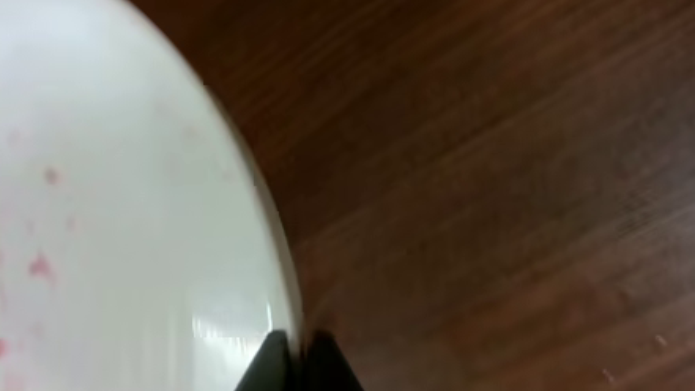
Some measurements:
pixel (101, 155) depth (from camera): 10.4 cm.
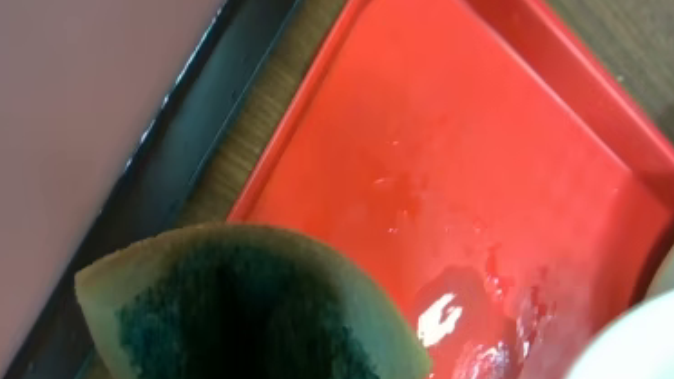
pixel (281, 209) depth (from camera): 21.6 cm.
